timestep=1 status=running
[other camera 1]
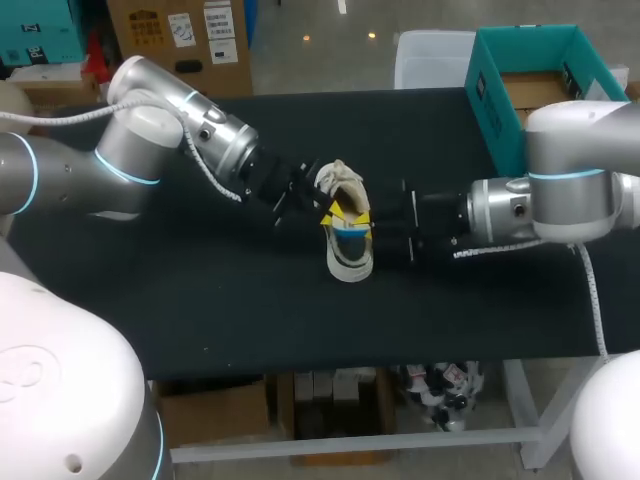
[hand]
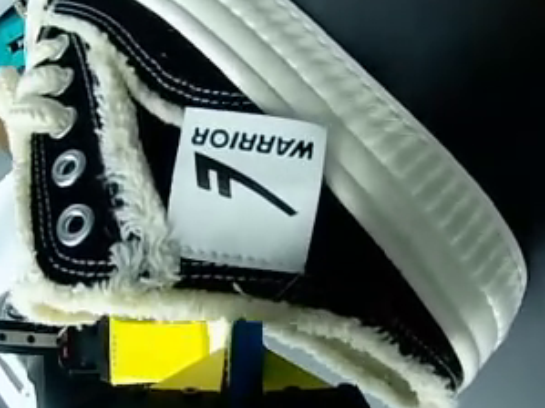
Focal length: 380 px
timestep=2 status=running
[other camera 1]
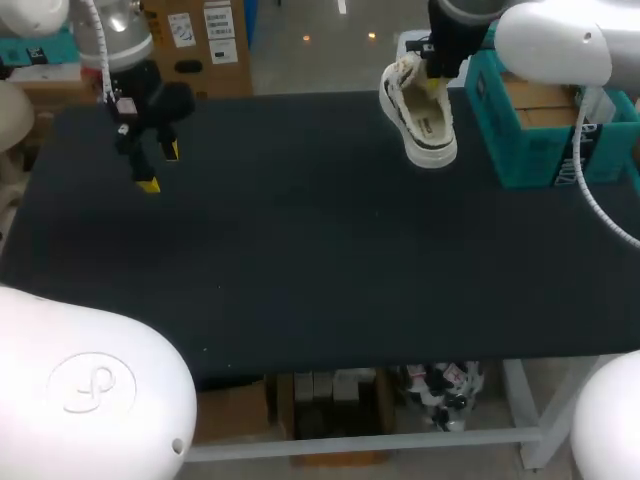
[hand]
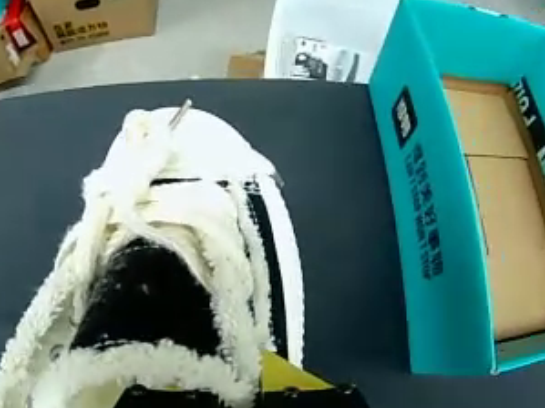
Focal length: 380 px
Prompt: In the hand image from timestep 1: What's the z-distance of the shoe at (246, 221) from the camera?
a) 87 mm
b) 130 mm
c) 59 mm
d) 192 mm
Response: a

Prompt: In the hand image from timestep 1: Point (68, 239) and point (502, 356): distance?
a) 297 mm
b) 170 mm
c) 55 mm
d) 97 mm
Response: b

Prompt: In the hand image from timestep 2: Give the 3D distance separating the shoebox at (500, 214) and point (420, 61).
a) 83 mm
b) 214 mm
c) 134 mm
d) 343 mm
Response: b

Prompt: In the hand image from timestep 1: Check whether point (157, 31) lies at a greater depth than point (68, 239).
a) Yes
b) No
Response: a

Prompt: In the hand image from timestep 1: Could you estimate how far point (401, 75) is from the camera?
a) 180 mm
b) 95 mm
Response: b

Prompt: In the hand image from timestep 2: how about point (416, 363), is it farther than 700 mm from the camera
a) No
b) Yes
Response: a

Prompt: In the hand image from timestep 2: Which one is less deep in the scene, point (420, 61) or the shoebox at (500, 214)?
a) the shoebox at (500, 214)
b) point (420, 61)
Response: b

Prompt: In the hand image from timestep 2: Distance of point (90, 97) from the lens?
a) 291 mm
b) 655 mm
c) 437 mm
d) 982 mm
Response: c

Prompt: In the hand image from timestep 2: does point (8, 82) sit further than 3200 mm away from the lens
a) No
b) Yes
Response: a

